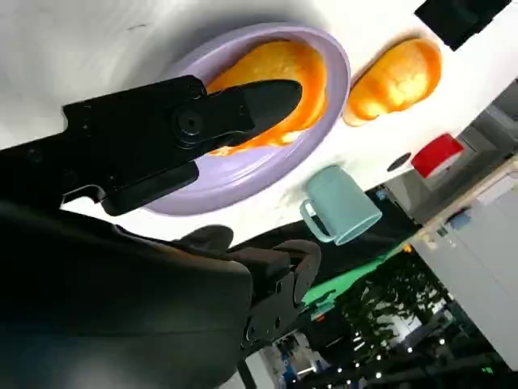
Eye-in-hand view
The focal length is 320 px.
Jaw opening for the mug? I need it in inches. The mug measures 3.8 inches across.
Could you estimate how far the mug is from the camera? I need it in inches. The camera depth at the mug is 17.5 inches.
